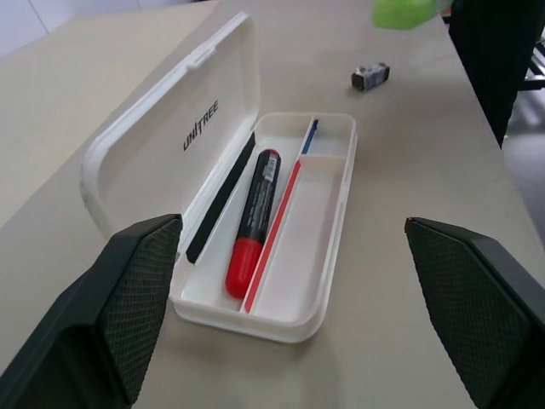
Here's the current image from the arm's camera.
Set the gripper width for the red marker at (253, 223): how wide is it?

About 0.7in.

